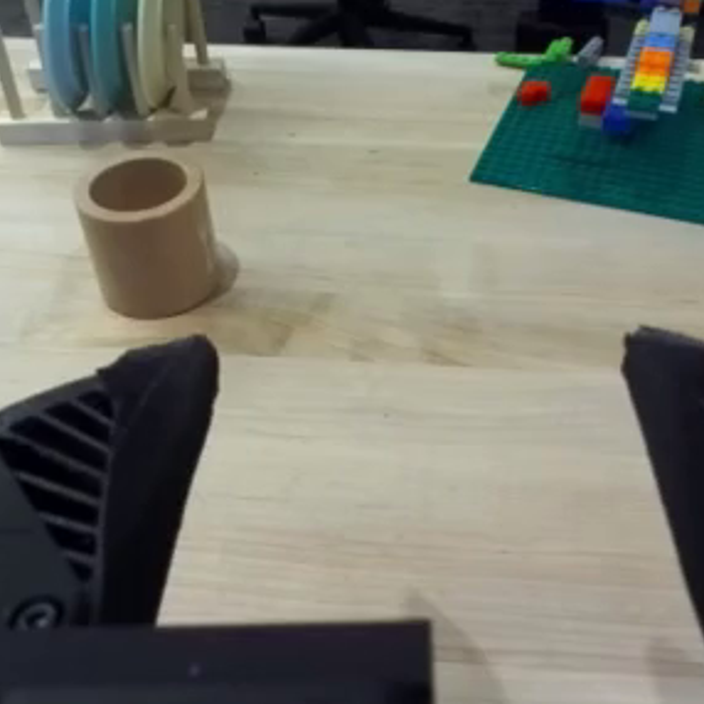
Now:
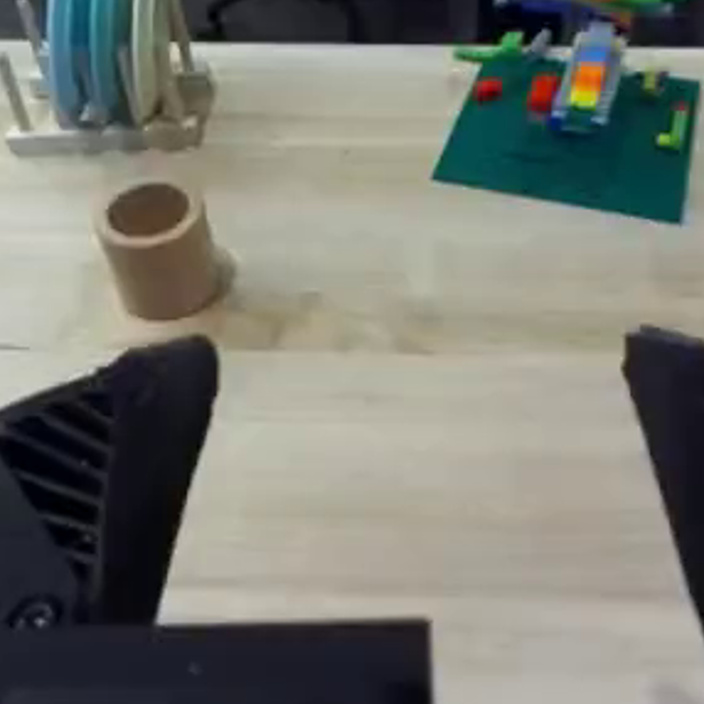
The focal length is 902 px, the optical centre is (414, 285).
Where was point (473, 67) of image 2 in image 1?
[517, 73]
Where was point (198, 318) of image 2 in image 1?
[192, 318]
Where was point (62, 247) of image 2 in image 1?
[43, 238]
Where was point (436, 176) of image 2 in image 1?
[475, 177]
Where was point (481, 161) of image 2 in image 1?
[525, 163]
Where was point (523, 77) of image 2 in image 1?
[573, 82]
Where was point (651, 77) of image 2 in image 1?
out of view
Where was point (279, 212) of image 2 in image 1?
[293, 210]
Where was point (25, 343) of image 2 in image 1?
out of view
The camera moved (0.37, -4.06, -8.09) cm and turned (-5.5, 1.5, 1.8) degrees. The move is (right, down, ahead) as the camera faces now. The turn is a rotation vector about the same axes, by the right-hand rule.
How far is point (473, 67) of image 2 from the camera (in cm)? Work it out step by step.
In image 1: (517, 73)
Lens distortion: small
Corrected for the turn = (517, 73) rotated by (5.5, -1.5, -1.8) degrees = (487, -23)
Disparity in y = -23 - 67 = -90 px
Pixels from centre = -23 - 285 = -308 px
Depth = (focal length × move down - pixels from centre × move ahead) / disparity = (902 × (-4.06) - (-308) × (-8.09)) / (-90) = (-3662.12 - 2491.72) / (-90) = -6153.84 / (-90) = 68.4 cm
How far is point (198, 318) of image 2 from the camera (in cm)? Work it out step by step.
In image 1: (192, 318)
Lens distortion: small
Corrected for the turn = (192, 318) rotated by (5.5, -1.5, -1.8) degrees = (166, 239)
Disparity in y = 239 - 318 = -79 px
Pixels from centre = 239 - 285 = -46 px
Depth = (focal length × move down - pixels from centre × move ahead) / disparity = (902 × (-4.06) - (-46) × (-8.09)) / (-79) = (-3662.12 - 372.14) / (-79) = -4034.26 / (-79) = 51.1 cm
